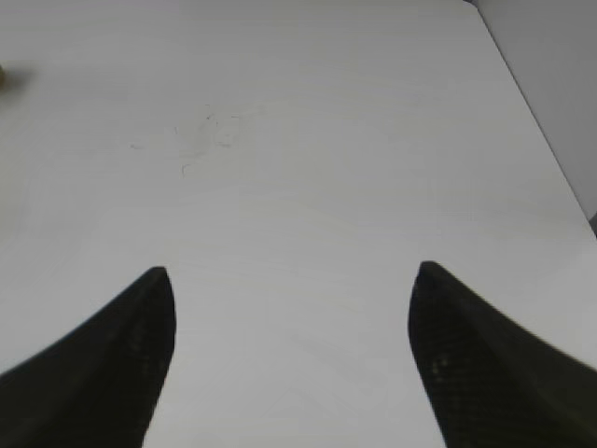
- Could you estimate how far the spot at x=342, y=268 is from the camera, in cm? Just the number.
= 36.8
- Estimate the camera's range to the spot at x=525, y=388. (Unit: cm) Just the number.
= 7.0
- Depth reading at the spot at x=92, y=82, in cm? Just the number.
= 48.9
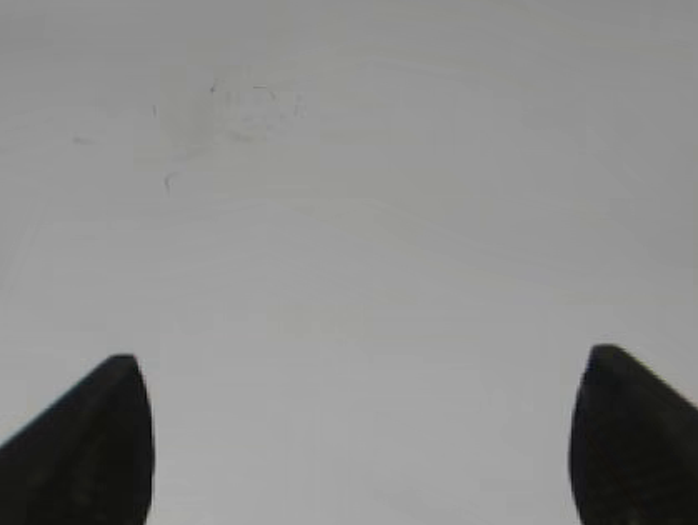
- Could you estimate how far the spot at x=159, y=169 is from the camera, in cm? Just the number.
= 42.9
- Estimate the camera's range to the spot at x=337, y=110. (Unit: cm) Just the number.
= 45.8
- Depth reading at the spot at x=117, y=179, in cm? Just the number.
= 42.5
